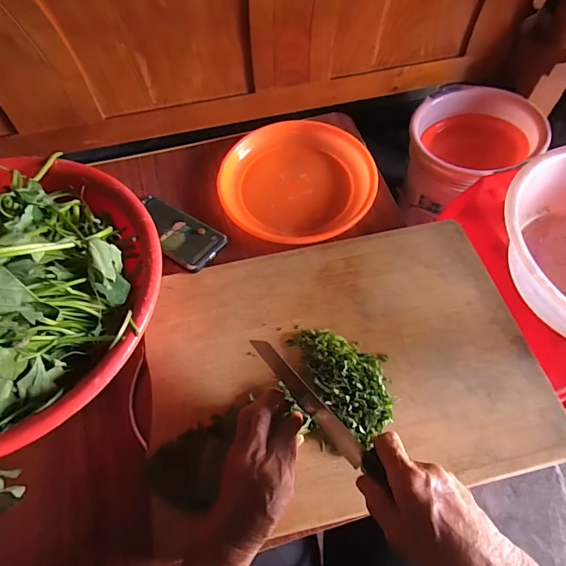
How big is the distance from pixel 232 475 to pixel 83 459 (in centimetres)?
17.9

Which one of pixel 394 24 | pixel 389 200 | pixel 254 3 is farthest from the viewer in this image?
pixel 394 24

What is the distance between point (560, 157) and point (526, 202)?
6.5 centimetres

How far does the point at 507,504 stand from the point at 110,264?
2.897 feet

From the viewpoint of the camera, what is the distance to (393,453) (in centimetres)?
31.0

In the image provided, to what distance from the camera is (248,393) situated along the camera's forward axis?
0.435 meters

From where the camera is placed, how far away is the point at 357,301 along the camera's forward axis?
0.489m

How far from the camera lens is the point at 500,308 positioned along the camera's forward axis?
0.486 metres

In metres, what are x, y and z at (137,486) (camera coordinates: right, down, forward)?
(-0.150, 0.209, 0.403)

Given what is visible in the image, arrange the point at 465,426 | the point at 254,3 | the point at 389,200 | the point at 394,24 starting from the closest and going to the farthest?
the point at 465,426 < the point at 389,200 < the point at 254,3 < the point at 394,24

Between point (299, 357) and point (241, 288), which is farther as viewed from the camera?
point (241, 288)

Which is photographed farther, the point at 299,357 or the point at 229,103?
the point at 229,103

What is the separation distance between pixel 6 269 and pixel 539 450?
538 mm

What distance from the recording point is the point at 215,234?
21.25 inches

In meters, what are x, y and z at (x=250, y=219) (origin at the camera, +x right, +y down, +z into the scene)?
(-0.048, -0.094, 0.575)

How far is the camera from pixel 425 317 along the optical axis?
476mm

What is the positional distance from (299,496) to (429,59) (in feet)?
3.288

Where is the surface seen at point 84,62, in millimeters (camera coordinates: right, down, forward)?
(-373, -415, 739)

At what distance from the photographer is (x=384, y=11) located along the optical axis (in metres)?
0.824

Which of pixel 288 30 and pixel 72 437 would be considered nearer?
pixel 72 437

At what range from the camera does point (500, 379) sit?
0.440 meters

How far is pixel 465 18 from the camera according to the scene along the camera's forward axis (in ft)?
2.912

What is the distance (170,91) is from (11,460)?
742 millimetres
